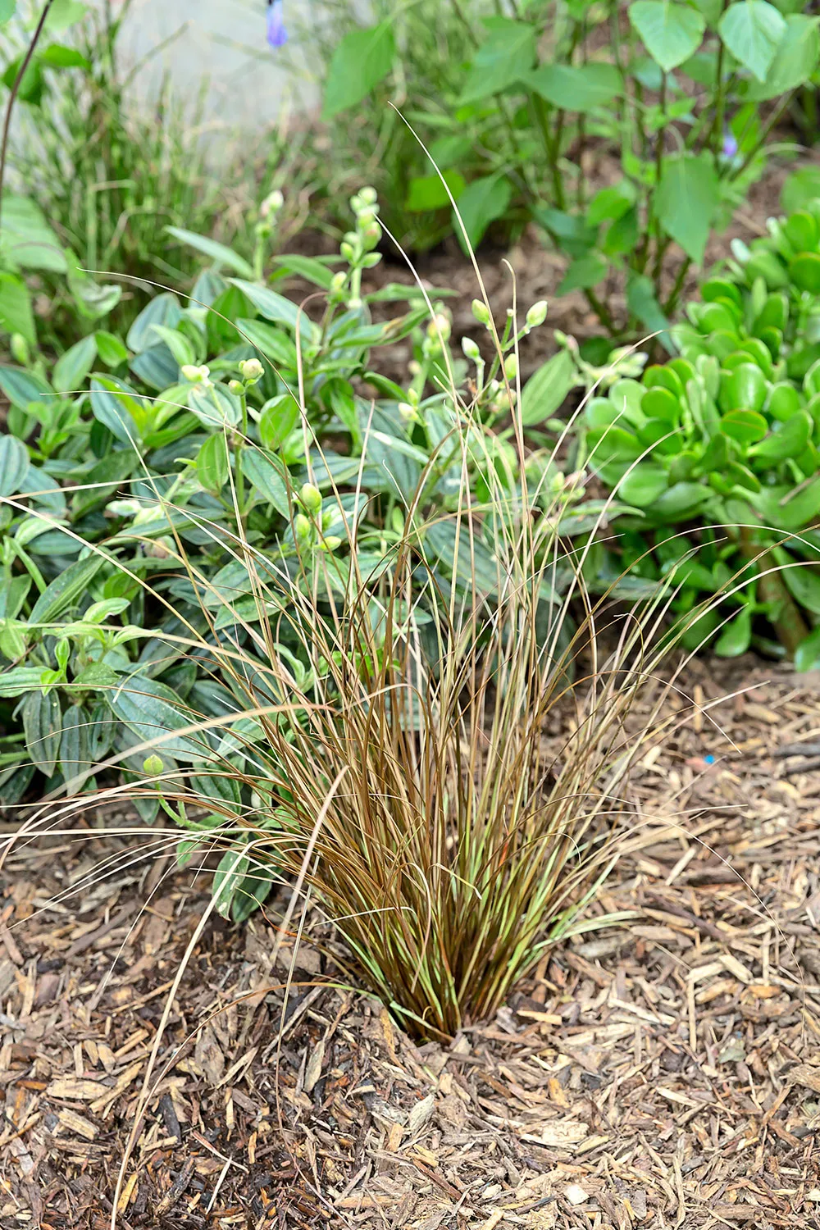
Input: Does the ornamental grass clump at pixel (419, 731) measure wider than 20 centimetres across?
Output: Yes.
